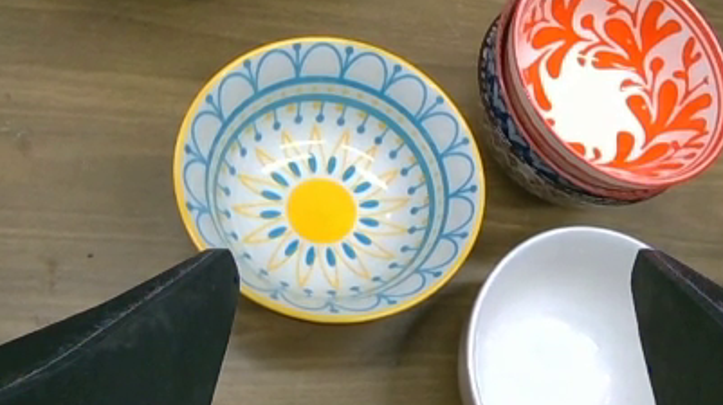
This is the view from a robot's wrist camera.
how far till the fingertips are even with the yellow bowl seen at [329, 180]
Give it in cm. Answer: Estimated 13 centimetres.
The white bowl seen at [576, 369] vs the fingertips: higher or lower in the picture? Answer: In the picture, the white bowl seen at [576, 369] appears lower than the fingertips.
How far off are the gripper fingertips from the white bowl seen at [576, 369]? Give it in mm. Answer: 207 millimetres from the fingertips.
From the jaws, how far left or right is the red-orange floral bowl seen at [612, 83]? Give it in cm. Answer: 8 centimetres right, approximately.
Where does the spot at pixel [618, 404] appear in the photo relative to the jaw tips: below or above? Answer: In the photo, the spot at pixel [618, 404] is below the jaw tips.
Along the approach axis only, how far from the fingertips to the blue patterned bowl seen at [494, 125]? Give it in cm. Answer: Still 14 centimetres.
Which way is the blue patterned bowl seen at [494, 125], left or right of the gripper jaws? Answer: I'd say right.
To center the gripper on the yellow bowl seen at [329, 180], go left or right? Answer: It's left for the yellow bowl seen at [329, 180].
